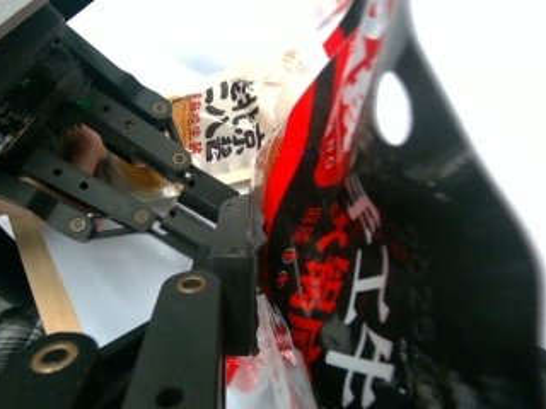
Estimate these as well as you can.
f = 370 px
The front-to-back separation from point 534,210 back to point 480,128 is 0.026 metres.
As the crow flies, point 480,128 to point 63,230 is 0.185 metres.
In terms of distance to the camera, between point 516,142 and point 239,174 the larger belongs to point 239,174.
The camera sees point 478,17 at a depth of 0.211 metres.
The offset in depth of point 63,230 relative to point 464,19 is -0.082 metres.
